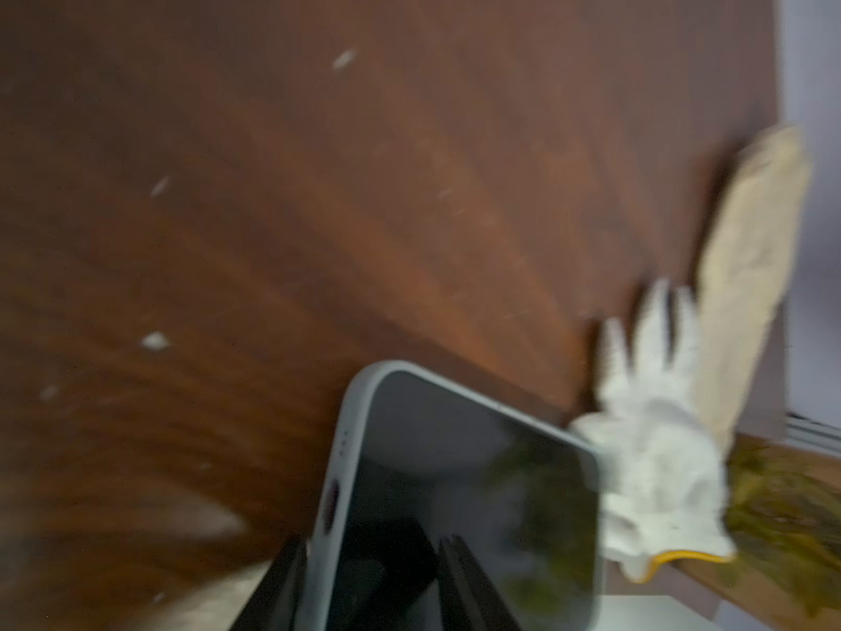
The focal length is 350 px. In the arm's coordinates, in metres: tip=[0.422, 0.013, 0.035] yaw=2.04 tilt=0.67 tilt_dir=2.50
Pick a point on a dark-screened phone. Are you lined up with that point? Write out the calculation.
Dark-screened phone: at (465, 490)
Going straight down, the gripper lands at: (368, 534)
Error right in the picture ≈ 0.030 m
Error up in the picture ≈ 0.005 m
Picture right, in the arm's axes = (cos(yaw), sin(yaw)) = (cos(2.04), sin(2.04)) = (-0.452, 0.892)
Picture up, in the arm's axes = (-sin(yaw), cos(yaw)) = (-0.892, -0.452)
Move = error right × picture right + error up × picture up = 0.030 × (-0.452, 0.892) + 0.005 × (-0.892, -0.452) = (-0.018, 0.024) m
New position = tip + move = (0.422, 0.013) + (-0.018, 0.024) = (0.404, 0.037) m
Distance to move = √((-0.018)² + 0.024²) = 0.030 m
Lined up (within 0.02 m)? 0.030 ≥ 0.02, so no
